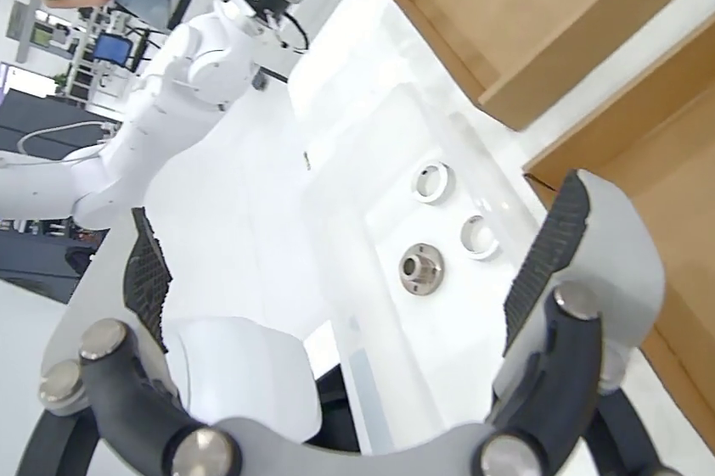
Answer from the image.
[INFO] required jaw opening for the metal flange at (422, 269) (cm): 5
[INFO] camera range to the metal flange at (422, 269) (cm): 43
